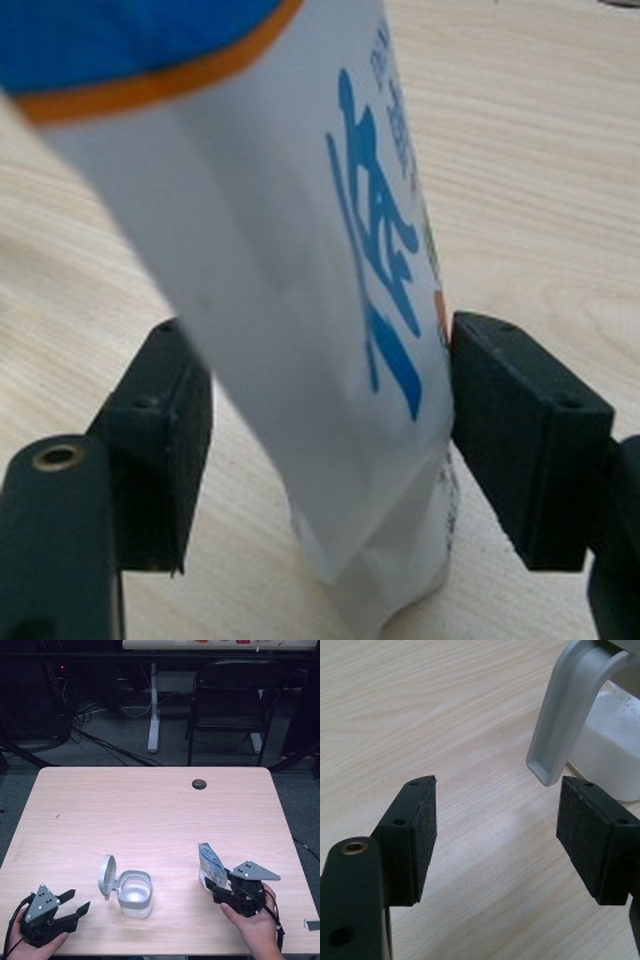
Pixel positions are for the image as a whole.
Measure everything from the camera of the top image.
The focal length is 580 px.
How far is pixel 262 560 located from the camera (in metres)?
0.155

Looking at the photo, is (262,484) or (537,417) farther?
(262,484)

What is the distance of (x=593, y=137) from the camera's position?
26.7 cm

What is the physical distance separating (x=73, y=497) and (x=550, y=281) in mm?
191

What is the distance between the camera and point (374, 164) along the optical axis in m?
0.084

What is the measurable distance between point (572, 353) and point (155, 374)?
0.509 feet

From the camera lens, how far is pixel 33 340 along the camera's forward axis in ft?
0.676

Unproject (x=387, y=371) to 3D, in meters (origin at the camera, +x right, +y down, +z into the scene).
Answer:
(0.009, 0.007, 0.076)

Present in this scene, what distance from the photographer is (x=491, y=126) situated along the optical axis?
0.276 metres

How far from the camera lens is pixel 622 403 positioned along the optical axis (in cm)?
18.2

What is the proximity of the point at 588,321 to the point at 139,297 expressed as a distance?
0.525 ft

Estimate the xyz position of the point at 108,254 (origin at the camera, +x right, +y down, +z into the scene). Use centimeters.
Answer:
(-8.7, -2.7, 23.3)

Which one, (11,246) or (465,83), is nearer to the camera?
(11,246)

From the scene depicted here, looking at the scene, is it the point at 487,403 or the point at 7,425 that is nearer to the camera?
the point at 487,403

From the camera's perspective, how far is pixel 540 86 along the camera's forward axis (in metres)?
0.296

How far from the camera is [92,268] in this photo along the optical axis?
0.229 m

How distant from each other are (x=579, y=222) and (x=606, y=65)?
127 mm

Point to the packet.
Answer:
(305, 292)
